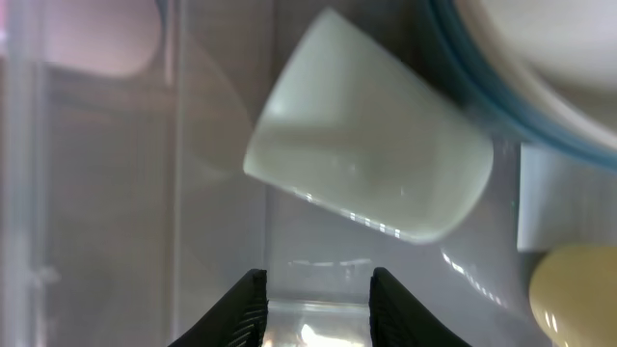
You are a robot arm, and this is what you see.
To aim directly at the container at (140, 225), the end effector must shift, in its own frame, down.
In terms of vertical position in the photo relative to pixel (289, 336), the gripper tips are further up.
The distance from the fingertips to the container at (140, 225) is 14.2 centimetres.
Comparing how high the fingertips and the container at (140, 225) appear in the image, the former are lower.
